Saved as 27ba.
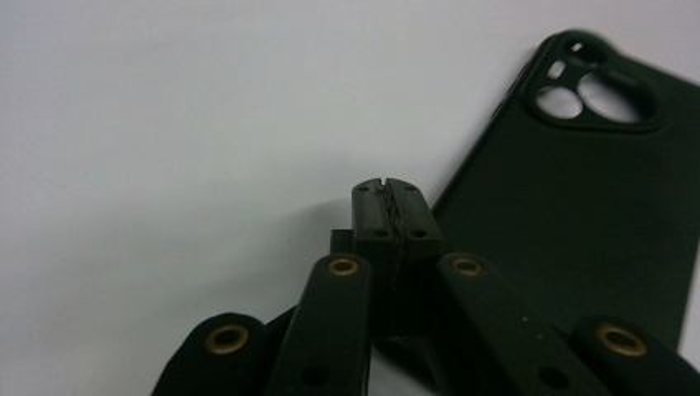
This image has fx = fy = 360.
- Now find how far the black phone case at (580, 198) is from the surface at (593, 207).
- Approximately 5 millimeters.
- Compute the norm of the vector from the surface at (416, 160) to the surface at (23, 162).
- Estimated: 143 millimeters.
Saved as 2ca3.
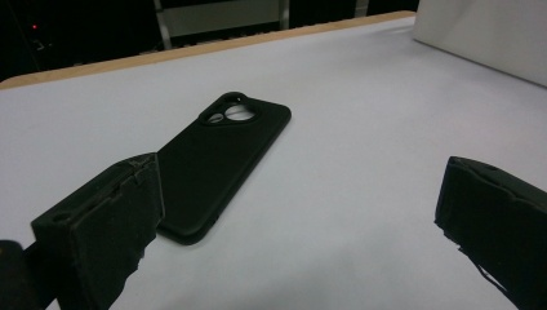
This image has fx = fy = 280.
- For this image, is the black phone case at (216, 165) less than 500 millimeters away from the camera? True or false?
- True
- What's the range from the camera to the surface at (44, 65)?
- It's about 1236 millimeters away.
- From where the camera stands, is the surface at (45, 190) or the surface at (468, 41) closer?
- The surface at (45, 190), it seems.
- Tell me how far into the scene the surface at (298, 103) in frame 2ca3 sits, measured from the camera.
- The depth is 300 millimeters.
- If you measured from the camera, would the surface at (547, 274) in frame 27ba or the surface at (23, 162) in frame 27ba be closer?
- The surface at (547, 274) in frame 27ba, by the look of it.
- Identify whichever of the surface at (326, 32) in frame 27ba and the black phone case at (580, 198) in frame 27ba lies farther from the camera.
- The farther one is the surface at (326, 32) in frame 27ba.
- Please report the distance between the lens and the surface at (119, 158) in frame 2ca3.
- Somewhere near 234 millimeters.
